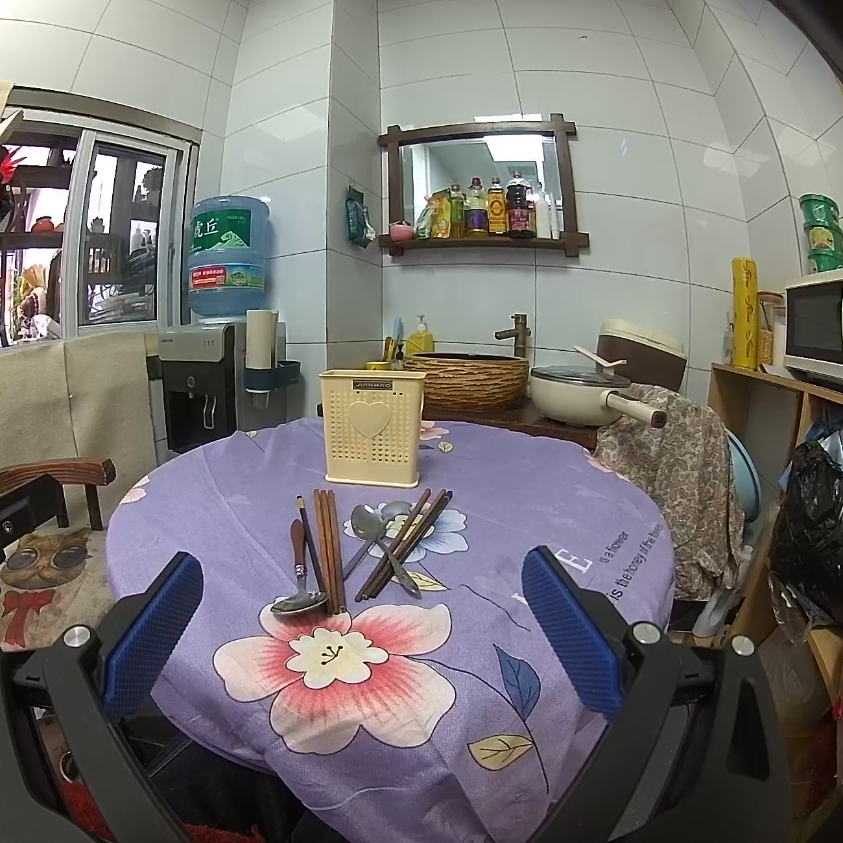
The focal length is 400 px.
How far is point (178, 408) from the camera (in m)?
1.184
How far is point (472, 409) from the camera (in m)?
1.052
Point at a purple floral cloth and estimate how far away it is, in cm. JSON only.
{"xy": [434, 718], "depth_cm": 19.1}
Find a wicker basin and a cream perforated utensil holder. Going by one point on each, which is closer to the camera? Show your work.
Wicker basin: pixel (460, 382), depth ≈ 101.3 cm
Cream perforated utensil holder: pixel (373, 411), depth ≈ 52.7 cm
Comparison: 52.7 < 101.3
Closer: cream perforated utensil holder
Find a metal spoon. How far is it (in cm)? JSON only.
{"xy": [301, 601], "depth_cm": 28.6}
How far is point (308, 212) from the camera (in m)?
1.117
